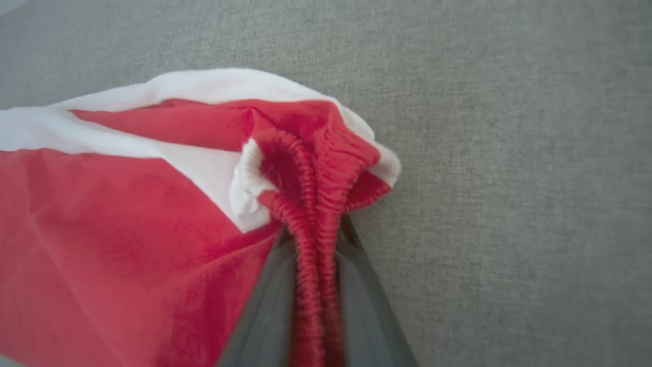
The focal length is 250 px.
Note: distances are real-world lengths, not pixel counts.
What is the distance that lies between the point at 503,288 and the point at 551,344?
2.3 centimetres

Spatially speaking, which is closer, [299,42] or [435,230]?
[435,230]

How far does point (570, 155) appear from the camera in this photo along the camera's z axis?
77mm

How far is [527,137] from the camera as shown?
0.08 m

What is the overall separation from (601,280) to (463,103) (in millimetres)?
72

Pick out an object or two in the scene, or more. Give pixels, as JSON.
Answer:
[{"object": "red elastic waistband", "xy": [311, 214]}, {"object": "garment", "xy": [102, 229]}]

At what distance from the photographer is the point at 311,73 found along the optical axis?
0.348 feet

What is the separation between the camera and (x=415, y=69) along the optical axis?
94 mm

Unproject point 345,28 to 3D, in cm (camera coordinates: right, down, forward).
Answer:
(0.8, -7.4, 10.4)

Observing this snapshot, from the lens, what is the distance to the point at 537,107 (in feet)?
0.27

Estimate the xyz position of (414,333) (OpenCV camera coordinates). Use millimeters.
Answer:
(31, 46, 88)

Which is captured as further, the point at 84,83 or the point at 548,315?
the point at 84,83

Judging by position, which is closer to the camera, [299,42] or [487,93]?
[487,93]

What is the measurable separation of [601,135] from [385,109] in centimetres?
7.0

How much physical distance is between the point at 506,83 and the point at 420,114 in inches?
1.18

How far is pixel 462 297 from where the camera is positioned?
84 mm

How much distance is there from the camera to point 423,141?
0.09m

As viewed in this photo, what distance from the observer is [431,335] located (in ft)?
0.28
